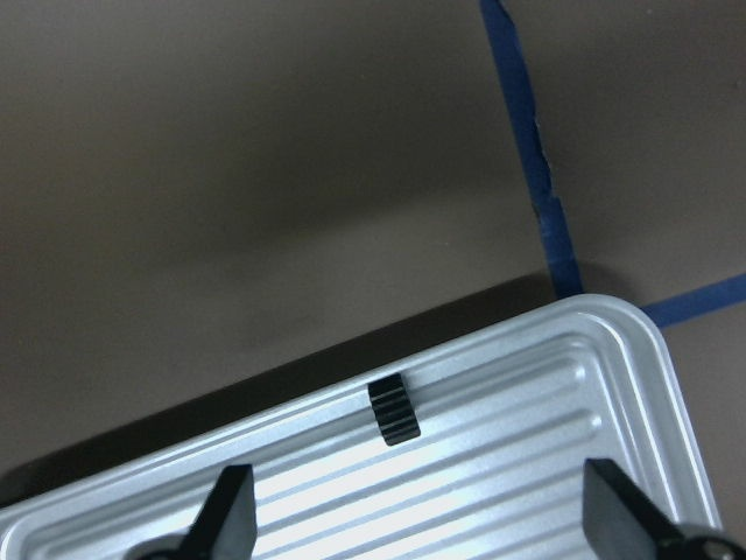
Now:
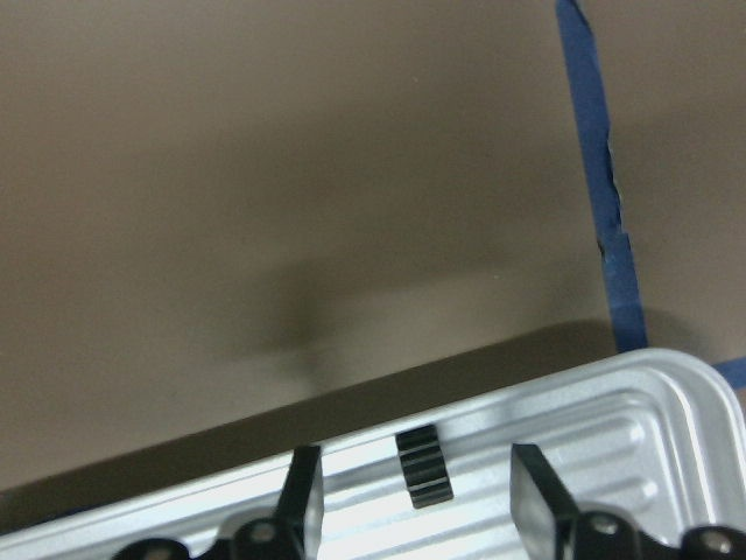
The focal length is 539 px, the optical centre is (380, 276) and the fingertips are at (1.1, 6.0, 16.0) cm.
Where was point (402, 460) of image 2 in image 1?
[373, 405]
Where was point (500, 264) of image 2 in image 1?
[449, 232]
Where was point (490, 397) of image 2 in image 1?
[447, 346]
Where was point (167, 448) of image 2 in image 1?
[174, 412]
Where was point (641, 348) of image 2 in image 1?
[576, 294]
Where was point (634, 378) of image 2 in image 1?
[574, 323]
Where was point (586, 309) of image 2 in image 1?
[528, 266]
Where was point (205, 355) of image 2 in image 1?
[199, 330]
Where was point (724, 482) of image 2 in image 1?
[659, 408]
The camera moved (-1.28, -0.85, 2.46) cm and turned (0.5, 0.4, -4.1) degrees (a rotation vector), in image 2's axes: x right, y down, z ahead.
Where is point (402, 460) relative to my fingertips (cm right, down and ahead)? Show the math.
In image 1: (373, 405)
Lens distortion: small
Corrected for the turn = (373, 405) rotated by (-0.5, -0.4, 4.1) degrees = (360, 409)
Shift in y = 409 - 460 = -51 px
Pixels from centre = 409 - 276 = 133 px
Depth = (focal length × move down - pixels from centre × move ahead) / shift = (539 × (-0.85) - 133 × 2.46) / (-51) = (-458.15 - 327.18) / (-51) = -785.33 / (-51) = 15.4 cm
Right of the camera = (x - centre x) × depth / focal length = (402 - 380) × 15.4 / 539 = 0.6 cm
Down from the camera = (y - centre y) × depth / focal length = (460 - 276) × 15.4 / 539 = 5.3 cm
Offset = (right, down, depth) - fingertips = (0.6, 5.3, 15.4) - (1.1, 6.0, 16.0) = (-0.5, -0.7, -0.6) cm
Would the fingertips close on that exact spot? yes
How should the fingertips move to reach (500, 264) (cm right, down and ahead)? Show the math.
In image 1: (449, 232)
Lens distortion: small
Corrected for the turn = (449, 232) rotated by (-0.5, -0.4, 4.1) degrees = (448, 242)
Shift in x = 448 - 500 = -52 px
Pixels from centre = 448 - 380 = 68 px
Depth = (focal length × move right - pixels from centre × move ahead) / shift = (539 × (-1.28) - 68 × 2.46) / (-52) = (-689.92 - 167.28) / (-52) = -857.2 / (-52) = 16.5 cm
Right of the camera = (x - centre x) × depth / focal length = (500 - 380) × 16.5 / 539 = 3.7 cm
Down from the camera = (y - centre y) × depth / focal length = (264 - 276) × 16.5 / 539 = -0.4 cm
Offset = (right, down, depth) - fingertips = (3.7, -0.4, 16.5) - (1.1, 6.0, 16.0) = (2.6, -6.4, 0.5) cm
Would the fingertips close on that exact spot? no
